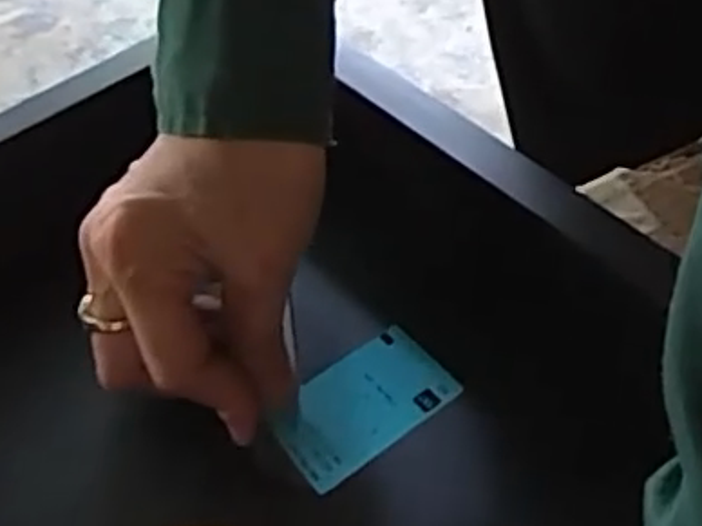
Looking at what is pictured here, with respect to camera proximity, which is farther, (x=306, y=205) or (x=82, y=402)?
(x=82, y=402)

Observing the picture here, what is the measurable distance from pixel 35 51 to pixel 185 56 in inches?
57.68

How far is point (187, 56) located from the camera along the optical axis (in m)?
0.310

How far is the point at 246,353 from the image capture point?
336 mm

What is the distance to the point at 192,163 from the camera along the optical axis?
0.311 meters

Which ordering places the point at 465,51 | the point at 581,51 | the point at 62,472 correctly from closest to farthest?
the point at 62,472
the point at 581,51
the point at 465,51

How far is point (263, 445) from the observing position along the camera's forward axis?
33.4 centimetres

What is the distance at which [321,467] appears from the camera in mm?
333

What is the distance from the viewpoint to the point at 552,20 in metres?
0.551

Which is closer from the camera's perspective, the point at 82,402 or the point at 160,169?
the point at 160,169

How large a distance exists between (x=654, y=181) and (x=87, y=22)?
57.50 inches

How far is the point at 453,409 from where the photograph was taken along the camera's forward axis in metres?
0.341

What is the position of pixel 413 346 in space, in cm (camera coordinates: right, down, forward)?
(2.3, 2.9, 36.0)

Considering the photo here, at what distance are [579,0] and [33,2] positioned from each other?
56.59 inches

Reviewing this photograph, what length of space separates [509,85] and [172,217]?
367mm

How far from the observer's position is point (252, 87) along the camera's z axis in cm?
31.5

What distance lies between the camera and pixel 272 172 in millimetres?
317

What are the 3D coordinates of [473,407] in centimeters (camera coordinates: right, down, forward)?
(4.2, 4.9, 34.3)

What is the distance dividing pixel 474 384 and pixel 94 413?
0.130 m

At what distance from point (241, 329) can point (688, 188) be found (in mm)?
189

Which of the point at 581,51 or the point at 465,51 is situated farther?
the point at 465,51

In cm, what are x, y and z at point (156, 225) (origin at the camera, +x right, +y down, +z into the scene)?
(-5.7, -1.1, 30.8)

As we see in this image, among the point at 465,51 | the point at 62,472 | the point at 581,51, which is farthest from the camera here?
the point at 465,51
